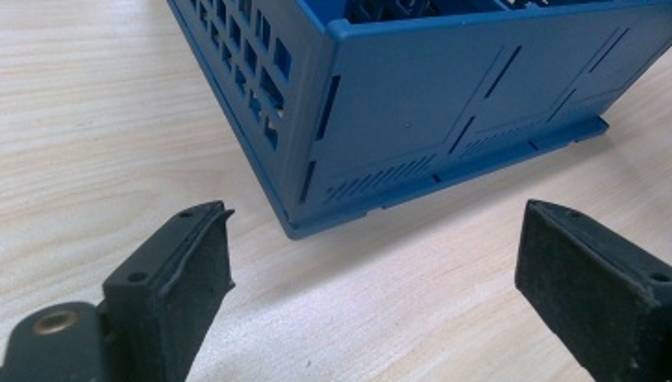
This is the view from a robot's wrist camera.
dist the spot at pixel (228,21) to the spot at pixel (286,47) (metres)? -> Approximately 0.055m.
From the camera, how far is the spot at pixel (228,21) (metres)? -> 0.173m from the camera.
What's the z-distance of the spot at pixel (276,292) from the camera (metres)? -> 0.158m or so.
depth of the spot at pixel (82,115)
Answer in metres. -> Its depth is about 0.187m.
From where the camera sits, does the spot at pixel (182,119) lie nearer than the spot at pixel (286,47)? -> no
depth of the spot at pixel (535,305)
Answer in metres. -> Approximately 0.092m.
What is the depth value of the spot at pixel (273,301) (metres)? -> It's 0.155m away.
